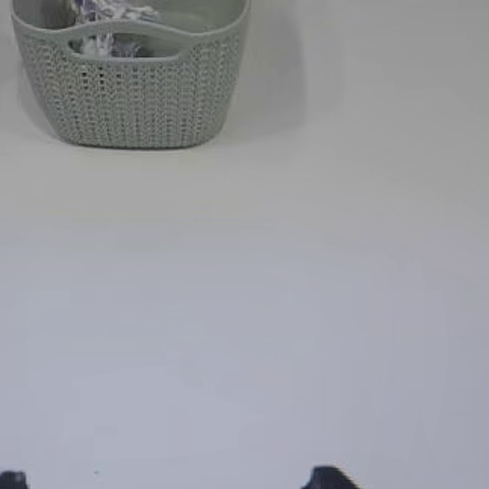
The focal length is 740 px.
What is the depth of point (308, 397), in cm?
39.1
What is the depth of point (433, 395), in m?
0.391
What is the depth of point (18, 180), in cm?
50.0
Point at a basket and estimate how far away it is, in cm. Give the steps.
Pixel: (132, 68)
Endpoints: (26, 74), (238, 74)
Apparent size = 238 - 26 = 212 px
Actual size ≈ 13.7 cm
Distance from the camera = focal length · actual size / apparent size = 740 · 13.7 / 212 = 47.8 cm
